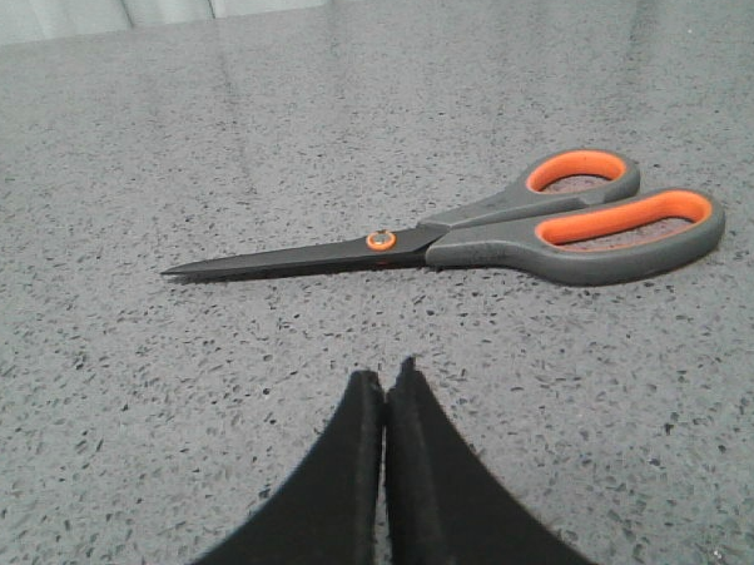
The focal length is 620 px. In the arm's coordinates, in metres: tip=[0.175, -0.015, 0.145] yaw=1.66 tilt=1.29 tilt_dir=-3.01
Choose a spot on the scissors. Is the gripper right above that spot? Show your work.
Scissors: at (486, 233)
Going straight down, the gripper lands at: (402, 533)
Offset right in the picture: about 0.031 m
Offset up in the picture: about 0.104 m
Picture right, in the arm's axes = (cos(yaw), sin(yaw)) = (cos(1.66), sin(1.66)) = (-0.089, 0.996)
Picture up, in the arm's axes = (-sin(yaw), cos(yaw)) = (-0.996, -0.089)
Move = offset right * picture right + offset up * picture up = 0.031 * (-0.089, 0.996) + 0.104 * (-0.996, -0.089) = (-0.106, 0.022) m
Target = tip + move = (0.175, -0.015) + (-0.106, 0.022) = (0.069, 0.007) m
Length of the move = sqrt((-0.106)^2 + 0.022^2) = 0.108 m
Lined up (within 0.02 m)? 0.108 >= 0.02, so no
